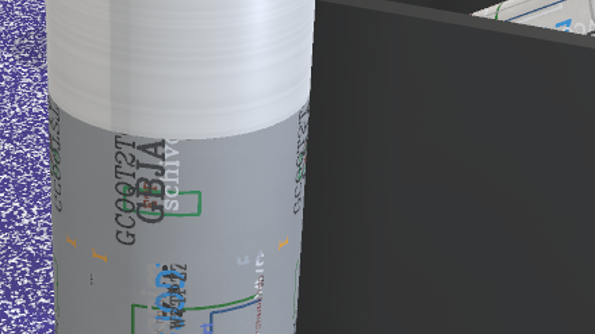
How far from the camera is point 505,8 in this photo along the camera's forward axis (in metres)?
0.702

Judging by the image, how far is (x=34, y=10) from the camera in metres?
0.991

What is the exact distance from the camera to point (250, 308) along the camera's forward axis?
50.0 cm

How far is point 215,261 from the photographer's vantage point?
48.5cm

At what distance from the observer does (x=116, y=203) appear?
47.6cm

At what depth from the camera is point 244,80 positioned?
46.0 cm

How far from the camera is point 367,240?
57.1 cm

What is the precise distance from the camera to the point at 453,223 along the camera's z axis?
0.554 m

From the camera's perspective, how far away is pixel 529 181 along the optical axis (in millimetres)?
537
